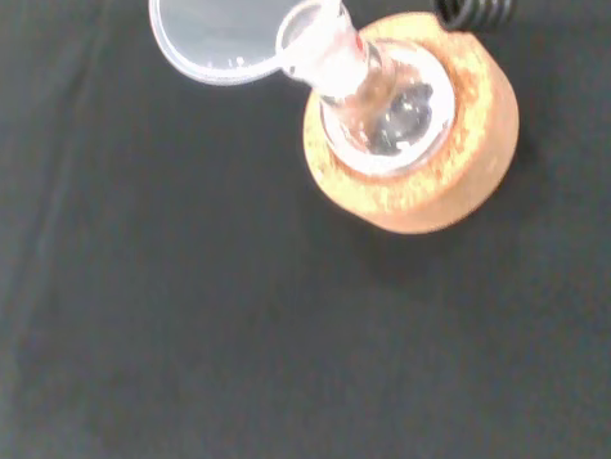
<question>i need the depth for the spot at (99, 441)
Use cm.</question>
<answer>Roughly 37.8 centimeters.</answer>
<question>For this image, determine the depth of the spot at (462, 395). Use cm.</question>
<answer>Roughly 29.0 centimeters.</answer>
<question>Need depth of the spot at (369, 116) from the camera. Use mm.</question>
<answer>Roughly 281 millimeters.</answer>
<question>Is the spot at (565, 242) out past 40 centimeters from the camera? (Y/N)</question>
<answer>N.</answer>
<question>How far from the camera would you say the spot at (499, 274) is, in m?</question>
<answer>Roughly 0.293 meters.</answer>
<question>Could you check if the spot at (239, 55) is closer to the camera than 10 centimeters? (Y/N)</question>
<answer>N.</answer>
